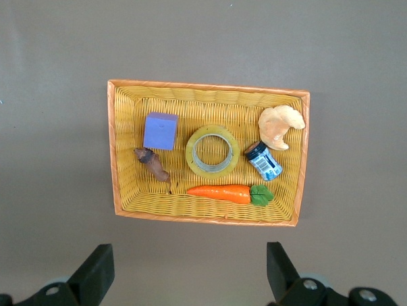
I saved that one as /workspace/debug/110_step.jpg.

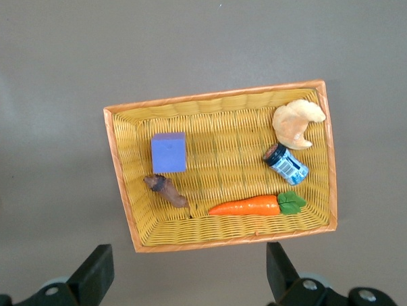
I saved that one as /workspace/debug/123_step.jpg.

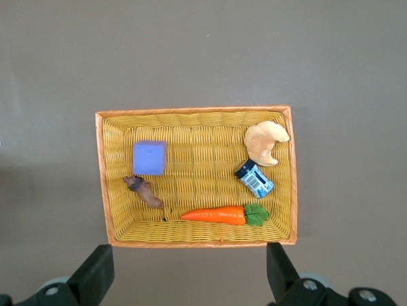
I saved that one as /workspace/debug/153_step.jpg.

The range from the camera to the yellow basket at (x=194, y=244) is 54 cm.
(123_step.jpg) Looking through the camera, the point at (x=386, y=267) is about 57 cm away.
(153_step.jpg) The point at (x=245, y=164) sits 54 cm from the camera.
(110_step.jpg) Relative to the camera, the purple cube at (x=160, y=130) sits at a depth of 52 cm.
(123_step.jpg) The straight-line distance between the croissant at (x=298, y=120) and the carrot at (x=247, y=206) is 19 cm.
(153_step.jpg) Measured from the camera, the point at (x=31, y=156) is 61 cm away.
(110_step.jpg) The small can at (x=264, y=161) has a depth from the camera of 54 cm.
